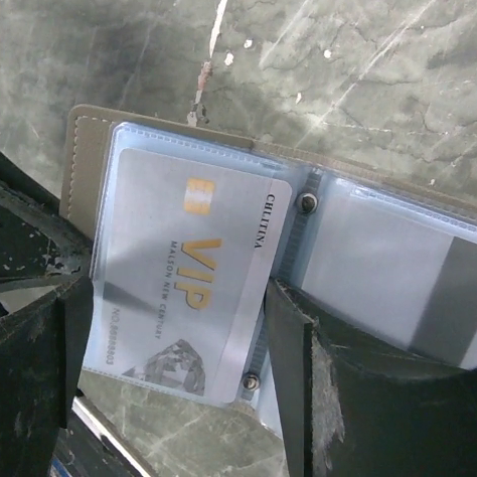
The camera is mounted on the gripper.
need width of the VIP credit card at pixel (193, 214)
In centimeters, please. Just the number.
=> 5.5
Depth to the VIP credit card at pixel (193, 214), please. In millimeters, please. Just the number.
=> 133
